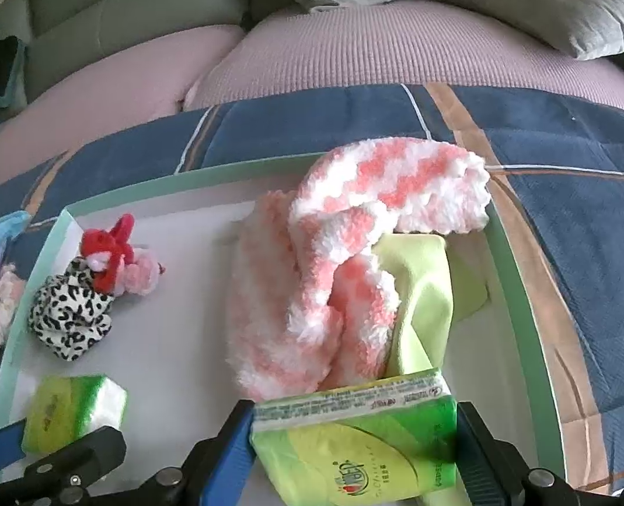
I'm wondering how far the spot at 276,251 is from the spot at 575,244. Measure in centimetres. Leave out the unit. 17
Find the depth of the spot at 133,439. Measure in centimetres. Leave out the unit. 14
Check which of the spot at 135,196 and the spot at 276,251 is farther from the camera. spot at 135,196
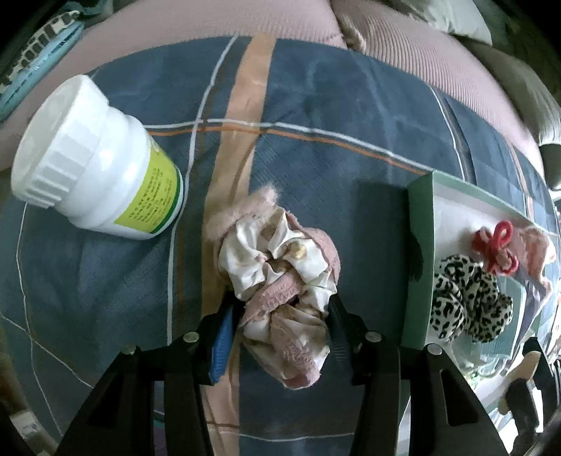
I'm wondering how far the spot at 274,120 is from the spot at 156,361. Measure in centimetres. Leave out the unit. 14
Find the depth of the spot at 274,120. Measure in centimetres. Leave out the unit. 12
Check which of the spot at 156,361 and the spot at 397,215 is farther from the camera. spot at 397,215
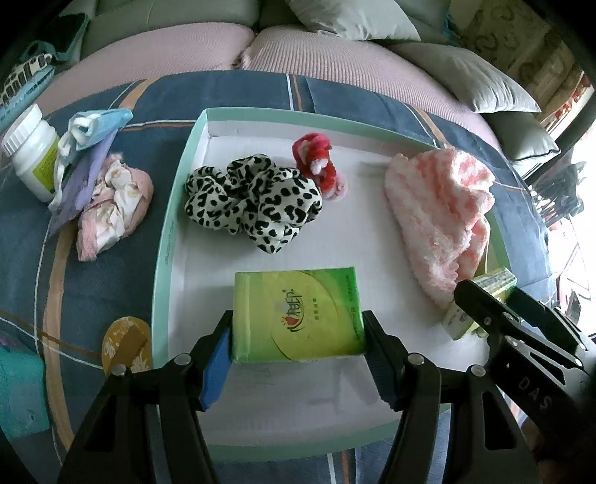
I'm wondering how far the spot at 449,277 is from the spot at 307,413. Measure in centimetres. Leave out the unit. 13
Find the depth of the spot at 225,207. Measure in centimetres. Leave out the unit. 12
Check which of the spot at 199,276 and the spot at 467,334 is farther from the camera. spot at 467,334
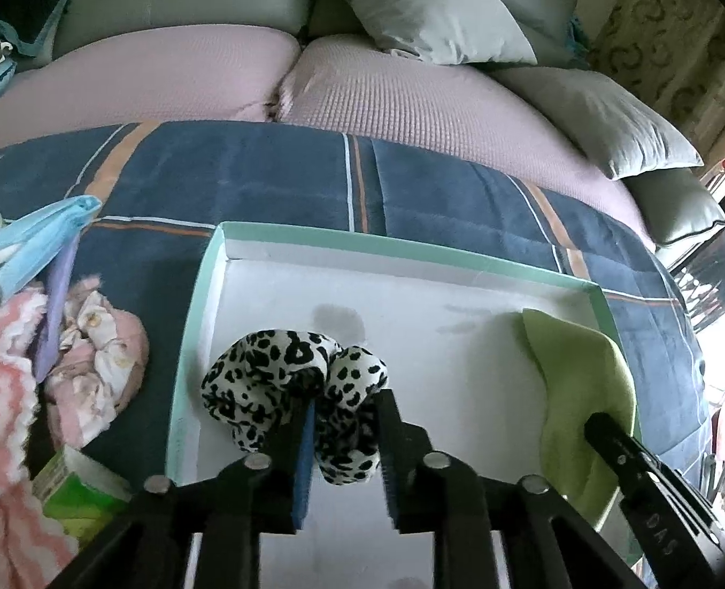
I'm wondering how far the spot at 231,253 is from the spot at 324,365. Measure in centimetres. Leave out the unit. 10
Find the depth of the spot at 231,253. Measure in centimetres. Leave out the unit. 18
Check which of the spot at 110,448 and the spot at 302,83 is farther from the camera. spot at 302,83
